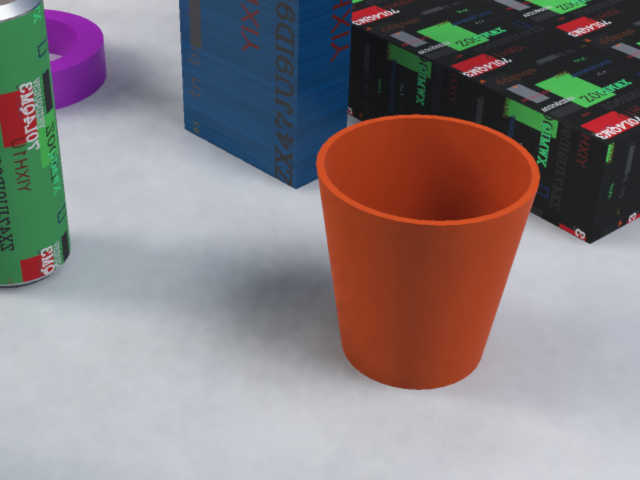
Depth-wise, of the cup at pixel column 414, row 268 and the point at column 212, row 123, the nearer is the cup at pixel column 414, row 268.
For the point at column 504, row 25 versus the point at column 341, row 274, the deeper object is the point at column 504, row 25.
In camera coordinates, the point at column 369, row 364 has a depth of 471 mm.
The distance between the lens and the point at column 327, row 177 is 438 mm.
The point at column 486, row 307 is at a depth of 454 mm.
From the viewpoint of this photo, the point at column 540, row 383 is 477 mm away.
